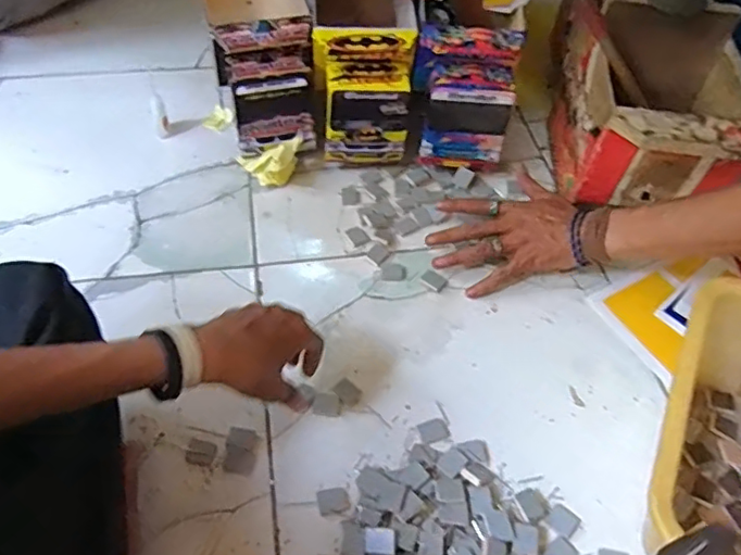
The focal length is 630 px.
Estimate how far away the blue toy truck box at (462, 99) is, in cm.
77.4
